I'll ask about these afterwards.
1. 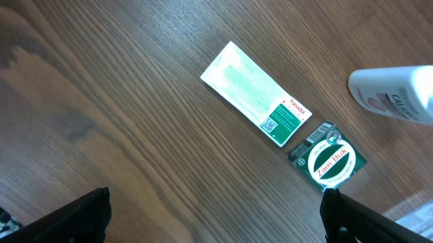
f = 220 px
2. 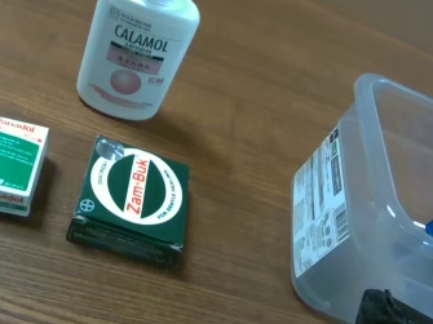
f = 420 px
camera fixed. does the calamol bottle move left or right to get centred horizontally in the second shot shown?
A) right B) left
A)
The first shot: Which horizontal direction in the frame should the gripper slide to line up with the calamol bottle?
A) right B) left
A)
